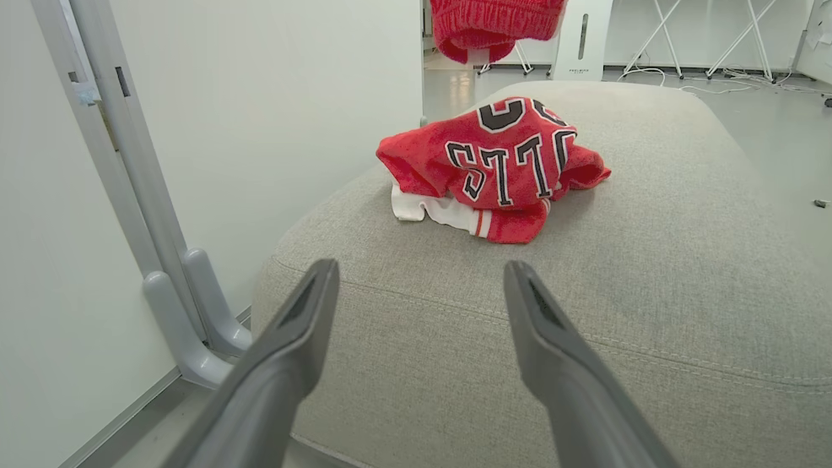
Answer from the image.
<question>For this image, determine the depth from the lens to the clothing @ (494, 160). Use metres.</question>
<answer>0.346</answer>
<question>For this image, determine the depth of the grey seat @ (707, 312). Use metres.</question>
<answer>0.282</answer>
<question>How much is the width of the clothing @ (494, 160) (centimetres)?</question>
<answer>11.8</answer>
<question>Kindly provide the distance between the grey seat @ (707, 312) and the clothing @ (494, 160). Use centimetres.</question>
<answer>19.0</answer>
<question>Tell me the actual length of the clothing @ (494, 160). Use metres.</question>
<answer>0.193</answer>
